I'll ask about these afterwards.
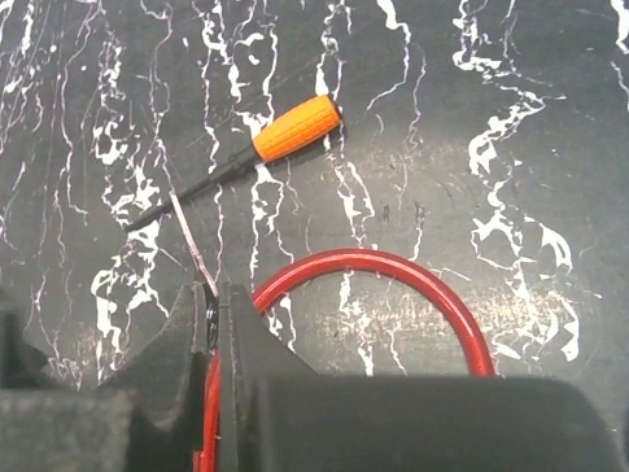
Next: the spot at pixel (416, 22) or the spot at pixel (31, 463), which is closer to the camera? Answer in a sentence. Of the spot at pixel (416, 22) and the spot at pixel (31, 463), nearest the camera position is the spot at pixel (31, 463).
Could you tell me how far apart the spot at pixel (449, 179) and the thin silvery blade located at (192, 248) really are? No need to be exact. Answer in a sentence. A straight line from the spot at pixel (449, 179) to the thin silvery blade located at (192, 248) would be 18 cm long.
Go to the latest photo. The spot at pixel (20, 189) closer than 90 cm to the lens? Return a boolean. true
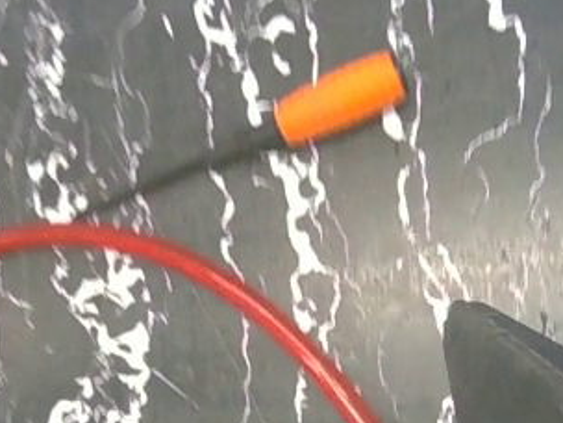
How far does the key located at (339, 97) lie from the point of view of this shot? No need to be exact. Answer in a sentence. The scene depth at the key located at (339, 97) is 38 cm.
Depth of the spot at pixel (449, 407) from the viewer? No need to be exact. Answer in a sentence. The depth of the spot at pixel (449, 407) is 37 cm.
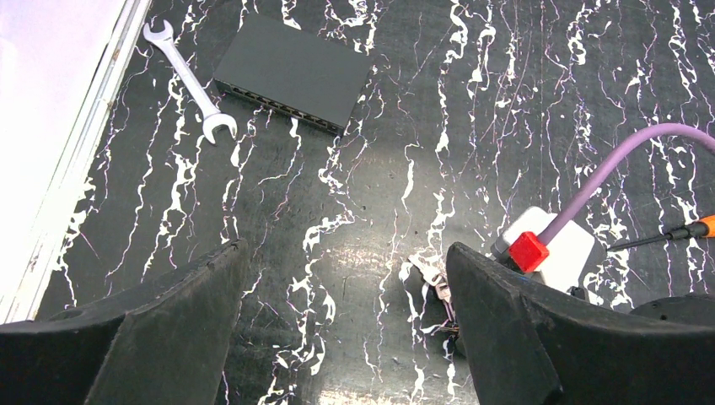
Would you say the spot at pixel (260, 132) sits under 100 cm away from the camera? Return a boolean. true
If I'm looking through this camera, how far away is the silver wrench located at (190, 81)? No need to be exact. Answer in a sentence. From where the picture was taken, the silver wrench located at (190, 81) is about 42 cm away.
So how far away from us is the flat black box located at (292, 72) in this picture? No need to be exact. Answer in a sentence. Relative to the camera, the flat black box located at (292, 72) sits at a depth of 41 cm.
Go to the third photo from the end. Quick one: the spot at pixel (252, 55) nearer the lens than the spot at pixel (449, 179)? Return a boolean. false
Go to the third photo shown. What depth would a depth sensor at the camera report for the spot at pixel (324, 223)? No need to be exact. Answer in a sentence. Measured from the camera, the spot at pixel (324, 223) is 40 cm away.
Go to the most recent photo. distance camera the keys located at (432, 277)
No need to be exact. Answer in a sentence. The scene depth at the keys located at (432, 277) is 39 cm.
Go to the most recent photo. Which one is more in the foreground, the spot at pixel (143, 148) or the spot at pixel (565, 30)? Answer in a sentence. Checking the spot at pixel (143, 148) against the spot at pixel (565, 30), the one with less depth is the spot at pixel (143, 148).
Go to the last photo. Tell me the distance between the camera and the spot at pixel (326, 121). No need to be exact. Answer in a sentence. The camera sees the spot at pixel (326, 121) at a depth of 40 cm.
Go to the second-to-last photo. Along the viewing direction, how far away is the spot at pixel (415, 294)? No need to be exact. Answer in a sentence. From the lens, the spot at pixel (415, 294) is about 38 cm away.
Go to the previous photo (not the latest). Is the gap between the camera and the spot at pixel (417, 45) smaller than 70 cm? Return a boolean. true
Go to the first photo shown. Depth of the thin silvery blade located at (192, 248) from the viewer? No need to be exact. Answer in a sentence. The scene depth at the thin silvery blade located at (192, 248) is 40 cm.
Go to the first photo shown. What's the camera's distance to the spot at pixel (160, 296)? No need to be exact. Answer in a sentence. The range from the camera to the spot at pixel (160, 296) is 40 cm.
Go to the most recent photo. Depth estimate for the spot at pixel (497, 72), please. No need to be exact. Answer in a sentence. As far as I can tell, the spot at pixel (497, 72) is 47 cm from the camera.
